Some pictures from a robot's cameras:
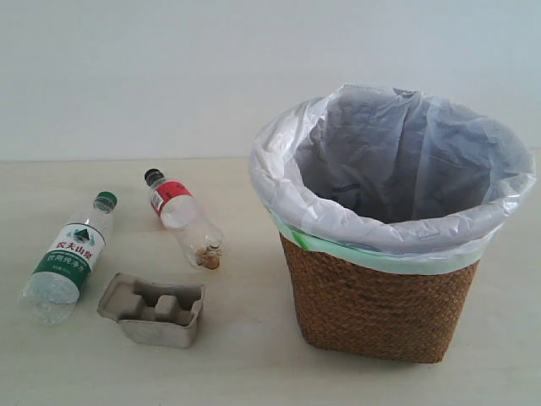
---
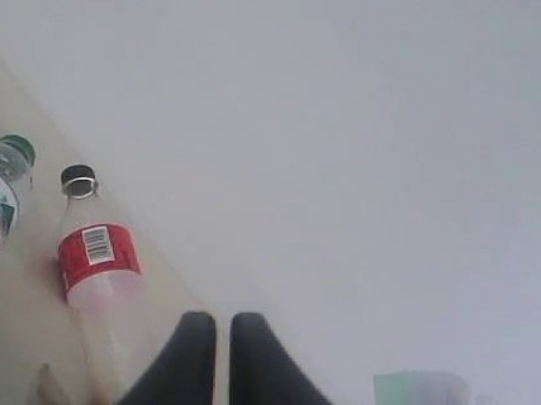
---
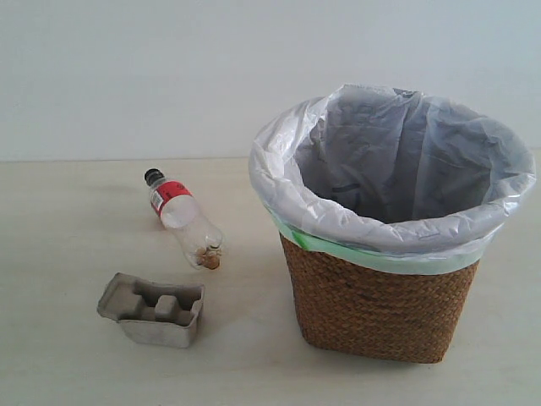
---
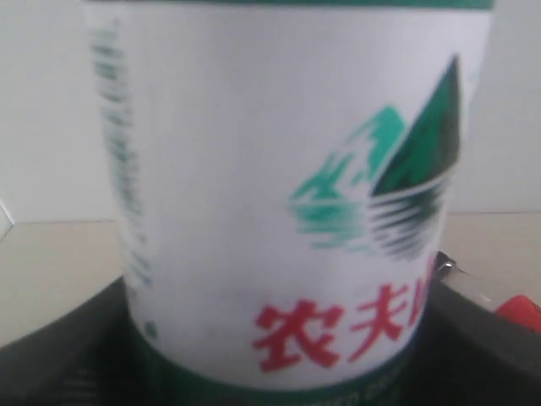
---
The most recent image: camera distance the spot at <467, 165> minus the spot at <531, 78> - 7.7 centimeters.
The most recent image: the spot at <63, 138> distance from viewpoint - 51.9 centimeters.
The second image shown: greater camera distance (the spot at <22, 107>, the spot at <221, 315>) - The spot at <221, 315>.
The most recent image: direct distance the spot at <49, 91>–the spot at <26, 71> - 2.9 centimeters.
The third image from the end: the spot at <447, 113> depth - 65.1 centimeters.
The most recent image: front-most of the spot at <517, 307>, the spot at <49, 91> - The spot at <517, 307>.
